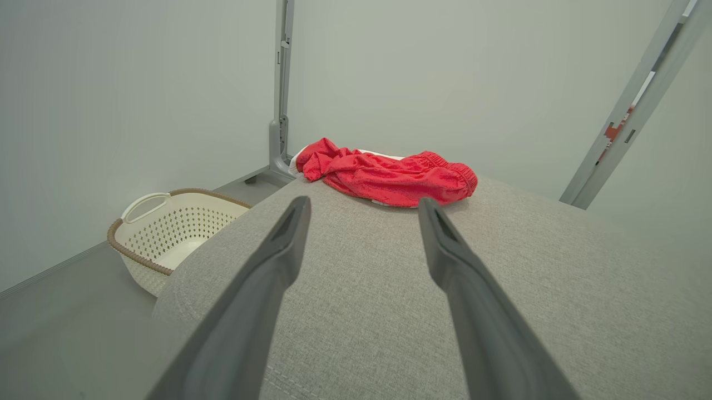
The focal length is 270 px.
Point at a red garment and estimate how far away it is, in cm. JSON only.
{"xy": [367, 175], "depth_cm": 36.4}
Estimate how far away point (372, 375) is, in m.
0.20
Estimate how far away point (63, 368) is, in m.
0.40
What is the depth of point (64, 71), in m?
0.42
